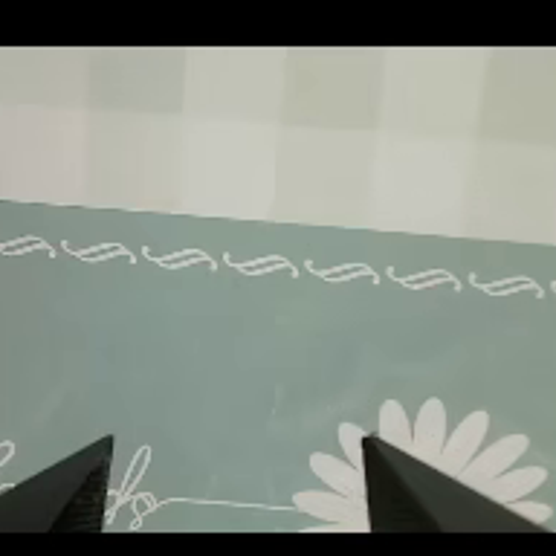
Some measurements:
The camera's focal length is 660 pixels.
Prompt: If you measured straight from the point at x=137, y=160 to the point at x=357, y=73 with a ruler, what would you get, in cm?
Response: 10 cm.

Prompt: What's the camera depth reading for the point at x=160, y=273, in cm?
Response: 29 cm.

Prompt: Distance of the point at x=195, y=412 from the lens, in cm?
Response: 31 cm.

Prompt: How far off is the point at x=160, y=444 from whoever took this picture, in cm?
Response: 31 cm.

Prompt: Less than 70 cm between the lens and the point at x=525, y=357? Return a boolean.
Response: True

